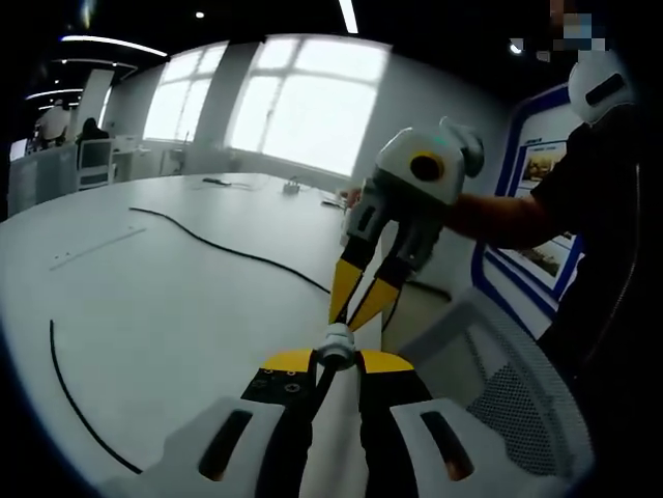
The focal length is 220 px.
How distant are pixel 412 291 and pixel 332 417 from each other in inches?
97.75

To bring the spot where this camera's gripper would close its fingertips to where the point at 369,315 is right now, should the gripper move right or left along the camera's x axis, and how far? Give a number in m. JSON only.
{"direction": "right", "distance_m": 0.021}

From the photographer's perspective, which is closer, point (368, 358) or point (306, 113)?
point (368, 358)

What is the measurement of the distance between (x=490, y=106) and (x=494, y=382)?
2.89 meters

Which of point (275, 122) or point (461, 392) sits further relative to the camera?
point (275, 122)

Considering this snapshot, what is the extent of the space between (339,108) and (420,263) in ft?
8.21

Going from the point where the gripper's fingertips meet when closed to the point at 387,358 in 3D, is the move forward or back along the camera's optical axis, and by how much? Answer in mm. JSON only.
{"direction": "back", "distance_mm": 22}

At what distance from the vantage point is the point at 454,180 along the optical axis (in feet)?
0.49

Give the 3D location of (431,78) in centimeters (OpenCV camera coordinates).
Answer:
(109.7, -197.4, 174.4)

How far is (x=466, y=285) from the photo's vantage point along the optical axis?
2063 millimetres

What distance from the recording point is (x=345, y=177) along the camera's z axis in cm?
231.3

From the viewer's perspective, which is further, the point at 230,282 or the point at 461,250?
the point at 461,250

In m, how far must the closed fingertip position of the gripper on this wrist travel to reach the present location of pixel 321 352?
0.01

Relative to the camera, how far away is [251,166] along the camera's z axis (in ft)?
8.06

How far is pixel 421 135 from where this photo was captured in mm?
142

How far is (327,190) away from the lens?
2.38 metres

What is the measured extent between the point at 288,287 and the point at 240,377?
213 millimetres

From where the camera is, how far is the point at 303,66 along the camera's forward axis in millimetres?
1962

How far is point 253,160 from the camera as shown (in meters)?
2.43

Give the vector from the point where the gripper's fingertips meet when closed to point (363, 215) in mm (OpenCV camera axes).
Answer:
(20, -90, 71)

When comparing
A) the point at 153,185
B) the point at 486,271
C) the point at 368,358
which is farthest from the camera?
the point at 486,271

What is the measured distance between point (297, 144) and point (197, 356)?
2.52 meters

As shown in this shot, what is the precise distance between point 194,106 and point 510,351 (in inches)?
152.31

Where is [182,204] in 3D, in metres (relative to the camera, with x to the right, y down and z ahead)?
(-0.536, -0.163, 0.625)

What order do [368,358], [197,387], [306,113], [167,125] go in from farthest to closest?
[167,125], [306,113], [197,387], [368,358]

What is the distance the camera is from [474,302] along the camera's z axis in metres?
0.22

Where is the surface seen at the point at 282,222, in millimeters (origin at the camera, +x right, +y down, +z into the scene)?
(-185, -100, 745)
